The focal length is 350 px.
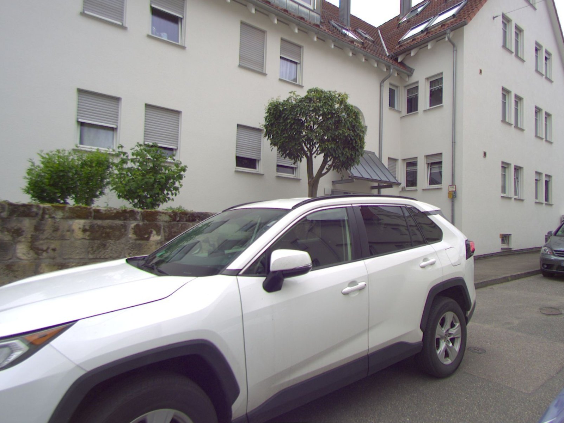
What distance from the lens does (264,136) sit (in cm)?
984

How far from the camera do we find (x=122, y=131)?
7.87 m

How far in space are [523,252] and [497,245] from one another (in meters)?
1.17

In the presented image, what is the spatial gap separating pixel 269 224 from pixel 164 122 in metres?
6.94

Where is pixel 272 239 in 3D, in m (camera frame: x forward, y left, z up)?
(3.93, 0.10, -0.30)

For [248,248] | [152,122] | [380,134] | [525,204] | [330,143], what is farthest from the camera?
[525,204]

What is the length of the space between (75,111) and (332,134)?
5408 millimetres

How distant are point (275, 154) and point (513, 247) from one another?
32.1 feet

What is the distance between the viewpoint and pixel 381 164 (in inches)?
464

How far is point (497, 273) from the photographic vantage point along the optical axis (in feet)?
26.6

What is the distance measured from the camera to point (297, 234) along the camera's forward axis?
369 cm

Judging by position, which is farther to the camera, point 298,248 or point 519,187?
point 519,187

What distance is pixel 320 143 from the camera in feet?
25.7

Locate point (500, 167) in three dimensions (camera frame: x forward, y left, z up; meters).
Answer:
(12.46, -8.06, 1.55)

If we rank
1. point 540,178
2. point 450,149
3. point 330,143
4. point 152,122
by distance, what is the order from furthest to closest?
point 540,178 > point 450,149 > point 152,122 > point 330,143

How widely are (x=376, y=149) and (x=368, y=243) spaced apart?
9167 millimetres

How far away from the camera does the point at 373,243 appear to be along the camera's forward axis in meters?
3.78

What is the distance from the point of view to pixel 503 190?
41.1ft

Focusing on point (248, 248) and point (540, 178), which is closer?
point (248, 248)

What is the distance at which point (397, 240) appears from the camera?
362cm

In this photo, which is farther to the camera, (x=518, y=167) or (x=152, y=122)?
(x=518, y=167)

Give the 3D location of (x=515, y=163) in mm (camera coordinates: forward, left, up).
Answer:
(13060, -9025, 1776)

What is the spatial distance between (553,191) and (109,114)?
1788 centimetres
